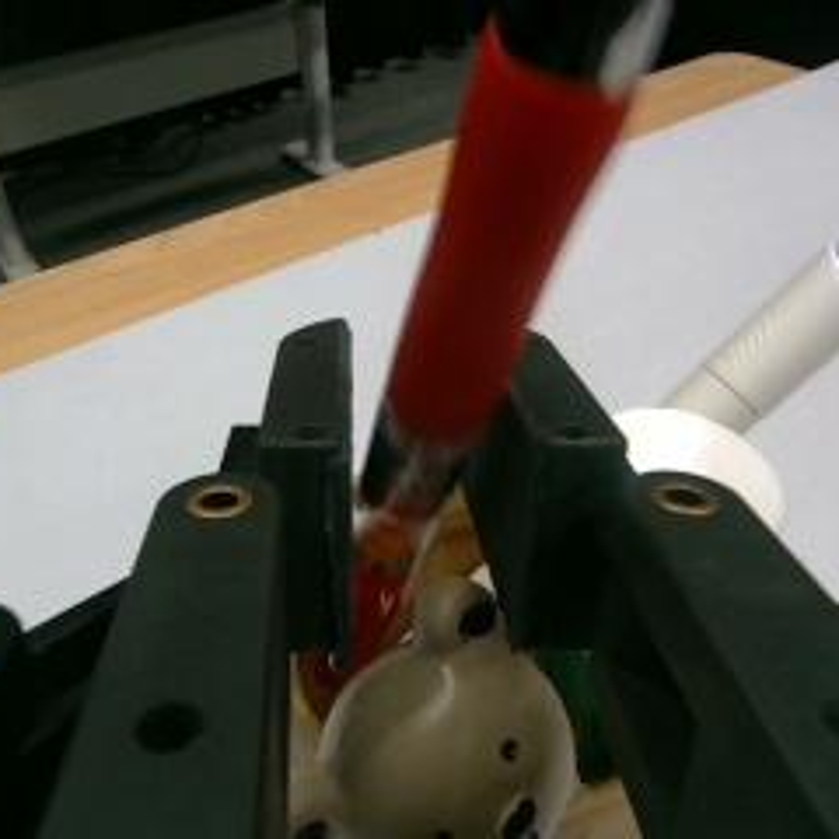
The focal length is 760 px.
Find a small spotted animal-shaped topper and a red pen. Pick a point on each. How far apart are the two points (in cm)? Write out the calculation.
Small spotted animal-shaped topper: at (438, 718), depth ≈ 7.1 cm
Red pen: at (491, 225), depth ≈ 6.0 cm
Gap in the image plane ≈ 4.3 cm
Depth gap = 7.1 − 6.0 = 1.1 cm
Distance = √(gap in the image plane² + depth gap²) = √(4.3² + 1.1²) = 4.4 cm
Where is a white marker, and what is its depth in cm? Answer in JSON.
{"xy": [788, 323], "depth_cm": 11.1}
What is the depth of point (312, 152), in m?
1.789
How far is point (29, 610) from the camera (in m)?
0.210
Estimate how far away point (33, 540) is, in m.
0.228
